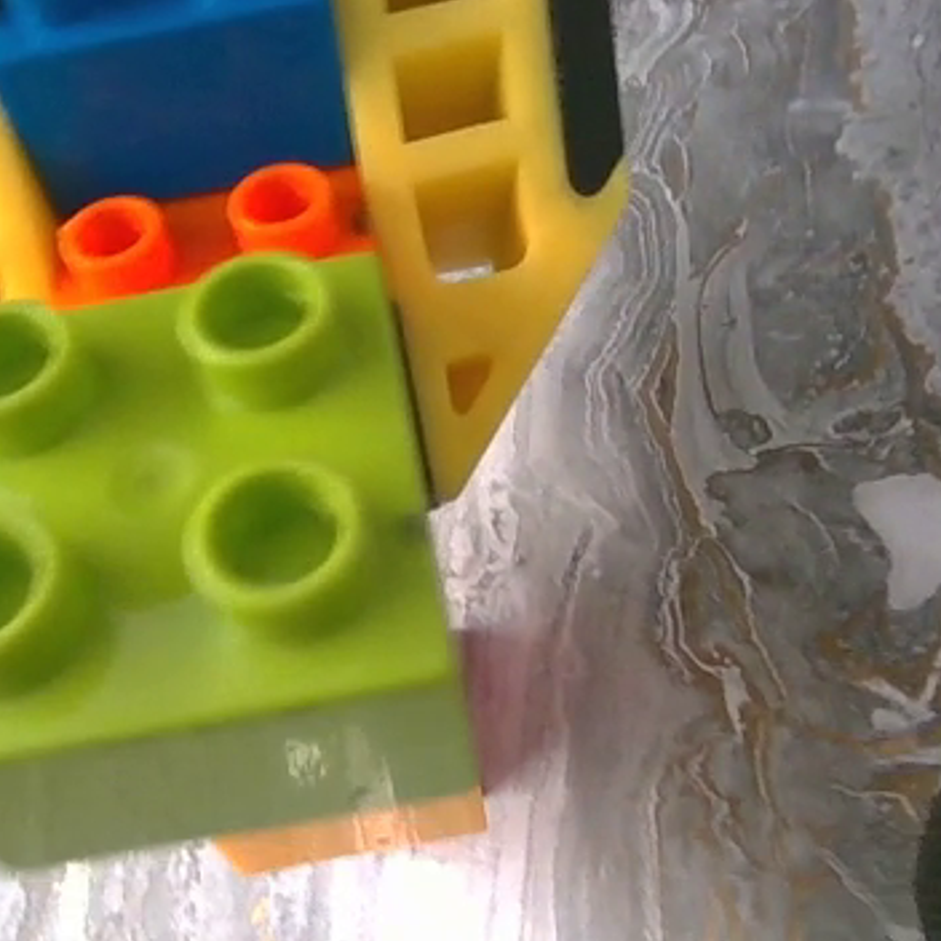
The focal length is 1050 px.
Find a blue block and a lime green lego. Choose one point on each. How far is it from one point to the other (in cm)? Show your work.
Blue block: pixel (164, 65), depth: about 9.2 cm
Lime green lego: pixel (164, 616), depth: about 6.8 cm
Gap across the image: about 4.5 cm
Depth gap = 9.2 - 6.8 = 2.4 cm
Distance = sqrt(gap across the image^2 + depth gap^2) = sqrt(4.5^2 + 2.4^2) = 5.1 cm
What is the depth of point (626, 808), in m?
0.158
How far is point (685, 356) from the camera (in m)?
0.191
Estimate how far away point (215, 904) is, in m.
0.189
